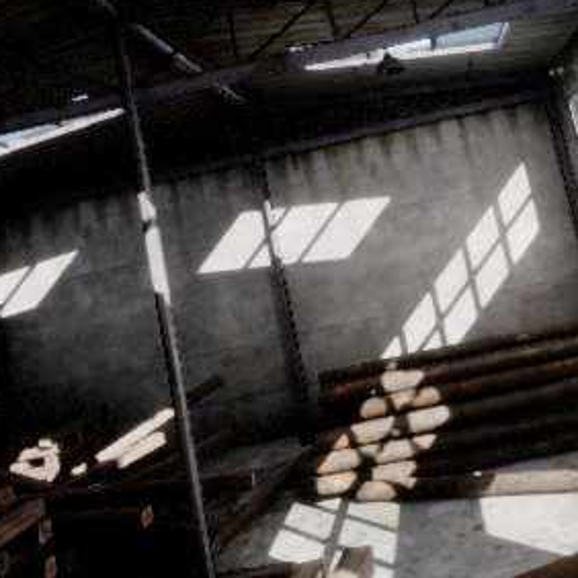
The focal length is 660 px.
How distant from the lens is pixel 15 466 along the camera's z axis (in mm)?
16420

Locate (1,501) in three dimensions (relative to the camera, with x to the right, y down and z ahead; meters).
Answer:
(-4.03, 2.88, 11.04)

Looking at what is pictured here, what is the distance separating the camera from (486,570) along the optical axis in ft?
29.8

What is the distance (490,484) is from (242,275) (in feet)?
29.7

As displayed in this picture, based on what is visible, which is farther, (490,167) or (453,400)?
(490,167)

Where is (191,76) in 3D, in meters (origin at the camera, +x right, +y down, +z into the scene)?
(-1.46, -3.25, 9.83)

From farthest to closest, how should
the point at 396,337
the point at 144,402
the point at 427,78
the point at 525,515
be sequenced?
the point at 144,402 → the point at 396,337 → the point at 427,78 → the point at 525,515

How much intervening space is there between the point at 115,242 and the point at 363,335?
7.18 m

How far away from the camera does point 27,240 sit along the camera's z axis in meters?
19.3

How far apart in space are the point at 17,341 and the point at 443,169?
12383 millimetres

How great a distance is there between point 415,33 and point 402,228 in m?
8.42

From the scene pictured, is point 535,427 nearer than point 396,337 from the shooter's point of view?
Yes

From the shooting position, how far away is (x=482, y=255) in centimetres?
1674

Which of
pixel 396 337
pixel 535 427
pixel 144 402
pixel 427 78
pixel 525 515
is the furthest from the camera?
pixel 144 402

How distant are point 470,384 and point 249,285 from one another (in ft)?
23.9

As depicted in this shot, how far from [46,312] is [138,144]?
10.5 m

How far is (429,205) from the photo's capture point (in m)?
16.9

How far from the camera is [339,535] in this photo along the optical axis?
1144 centimetres

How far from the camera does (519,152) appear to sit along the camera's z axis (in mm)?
16271

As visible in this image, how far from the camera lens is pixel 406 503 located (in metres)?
11.9

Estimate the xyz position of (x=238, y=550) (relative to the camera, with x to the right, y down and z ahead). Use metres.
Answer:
(-0.68, 4.08, 12.03)

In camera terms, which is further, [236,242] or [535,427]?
[236,242]

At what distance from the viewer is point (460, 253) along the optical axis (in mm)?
16863
